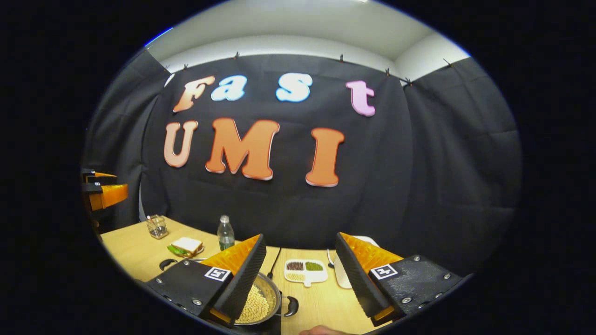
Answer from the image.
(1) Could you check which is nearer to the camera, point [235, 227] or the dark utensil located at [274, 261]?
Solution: Pretty sure it's the dark utensil located at [274, 261].
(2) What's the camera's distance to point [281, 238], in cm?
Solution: Its depth is about 69.5 cm.
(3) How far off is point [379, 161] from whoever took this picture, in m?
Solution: 0.666 m or so.
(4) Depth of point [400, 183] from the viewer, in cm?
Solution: Maybe 68.2 cm.
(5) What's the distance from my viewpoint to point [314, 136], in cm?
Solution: I'd say 64.4 cm.
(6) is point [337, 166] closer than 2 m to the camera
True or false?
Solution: true
